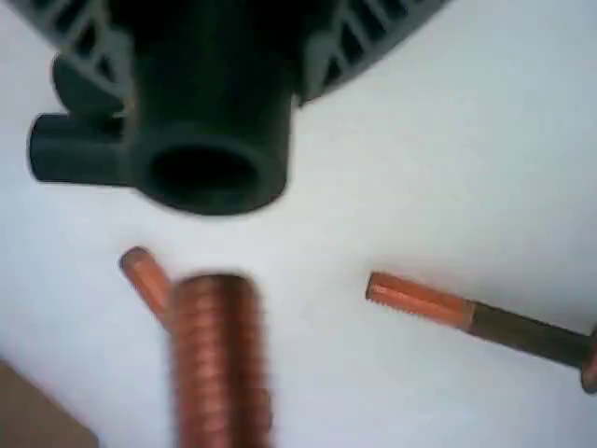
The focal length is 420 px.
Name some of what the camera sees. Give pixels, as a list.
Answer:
- black sleeve (207, 140)
- threaded copper shaft (221, 359)

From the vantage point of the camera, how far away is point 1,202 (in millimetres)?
214
